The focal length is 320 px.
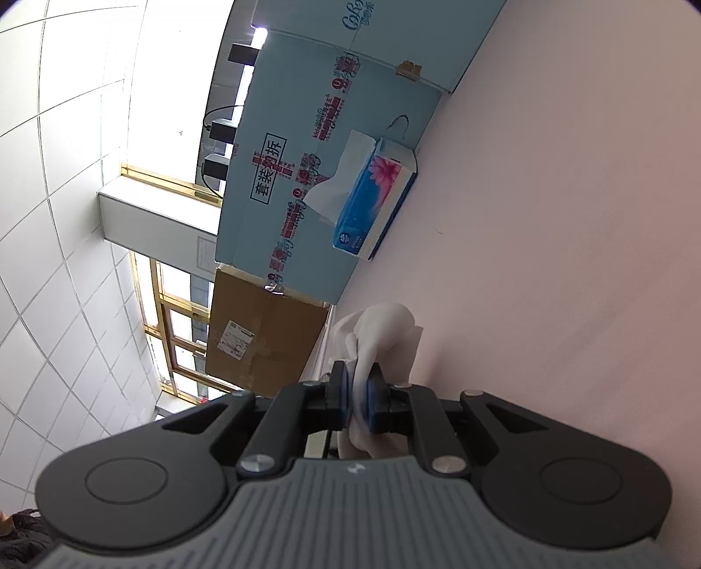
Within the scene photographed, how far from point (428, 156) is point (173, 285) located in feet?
12.411

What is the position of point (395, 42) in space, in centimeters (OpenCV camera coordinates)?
(5.2, -30.1, 30.8)

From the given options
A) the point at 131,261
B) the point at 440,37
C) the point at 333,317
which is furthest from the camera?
the point at 131,261

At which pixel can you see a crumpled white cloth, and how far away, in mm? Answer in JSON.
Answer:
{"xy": [381, 337], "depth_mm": 138}

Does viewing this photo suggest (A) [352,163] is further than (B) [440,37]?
Yes

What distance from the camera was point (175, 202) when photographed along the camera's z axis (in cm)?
240.0

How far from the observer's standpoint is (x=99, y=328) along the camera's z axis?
266.6cm

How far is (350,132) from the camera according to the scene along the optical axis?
46.0 cm

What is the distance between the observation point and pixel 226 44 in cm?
242.3

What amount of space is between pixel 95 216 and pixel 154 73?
137.2 cm

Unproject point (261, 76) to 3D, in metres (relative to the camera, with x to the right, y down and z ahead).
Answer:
(-0.140, -0.329, 0.409)

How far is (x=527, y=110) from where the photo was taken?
0.527 ft

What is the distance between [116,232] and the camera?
7.624 feet

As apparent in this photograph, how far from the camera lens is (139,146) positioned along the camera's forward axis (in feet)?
7.770

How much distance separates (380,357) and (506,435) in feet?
0.263

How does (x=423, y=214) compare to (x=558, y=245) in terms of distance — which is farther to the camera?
(x=423, y=214)

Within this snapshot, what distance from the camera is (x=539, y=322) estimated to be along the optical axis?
0.111 m

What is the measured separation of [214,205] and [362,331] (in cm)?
281.5
